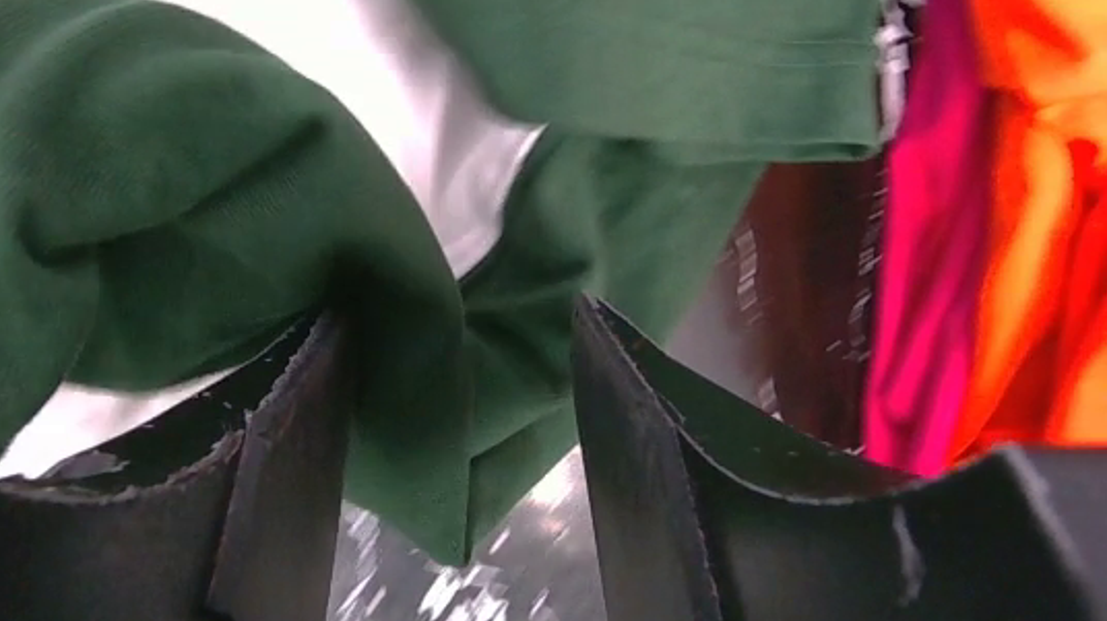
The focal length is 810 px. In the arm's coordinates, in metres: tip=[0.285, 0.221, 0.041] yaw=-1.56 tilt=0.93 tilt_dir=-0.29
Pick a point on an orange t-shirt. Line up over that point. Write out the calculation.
Orange t-shirt: at (1052, 17)
Spot straight below the gripper: (461, 316)
Offset right in the image ~ 0.140 m
Offset up in the image ~ 0.062 m
Image right, in the arm's axes = (cos(yaw), sin(yaw)) = (cos(-1.56), sin(-1.56)) = (0.011, -1.000)
Image up, in the arm's axes = (-sin(yaw), cos(yaw)) = (1.000, 0.011)
Move = offset right * image right + offset up * image up = 0.140 * (0.011, -1.000) + 0.062 * (1.000, 0.011) = (0.064, -0.139) m
Target = tip + move = (0.285, 0.221) + (0.064, -0.139) = (0.349, 0.082) m
Distance to move = sqrt(0.064**2 + (-0.139)**2) = 0.153 m
Already lined up (within 0.02 m)? 0.153 >= 0.02, so no
